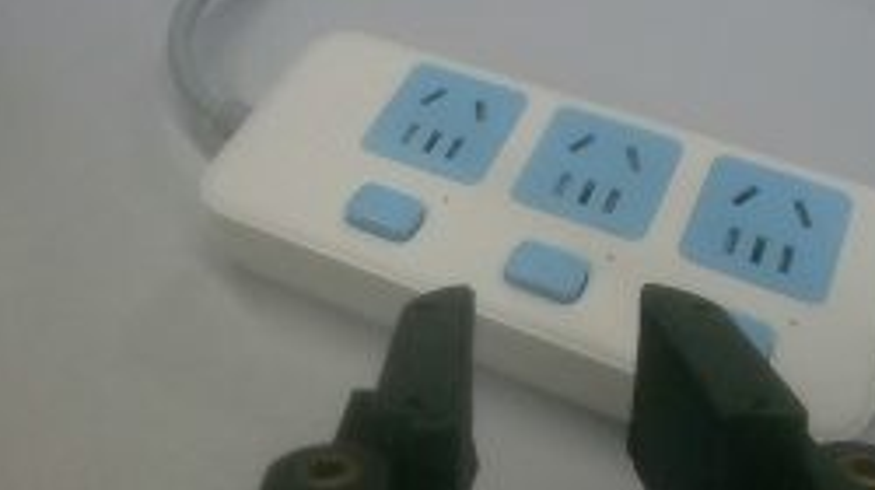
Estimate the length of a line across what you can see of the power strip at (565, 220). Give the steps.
Actual size ≈ 7.4 cm
Opposite edges: (519, 376), (601, 105)
Size in the image = sqrt((601 - 519)^2 + (376 - 105)^2) = 283 px
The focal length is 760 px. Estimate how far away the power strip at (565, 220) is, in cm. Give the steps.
Depth = focal length * actual size / size in the image = 760 * 7.4 / 283 = 19.9 cm
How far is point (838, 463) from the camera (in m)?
0.071
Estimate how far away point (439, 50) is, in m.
0.256
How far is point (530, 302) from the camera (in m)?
0.171
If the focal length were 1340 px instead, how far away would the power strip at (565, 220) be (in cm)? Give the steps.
Depth = focal length * actual size / size in the image = 1340 * 7.4 / 283 = 35.0 cm
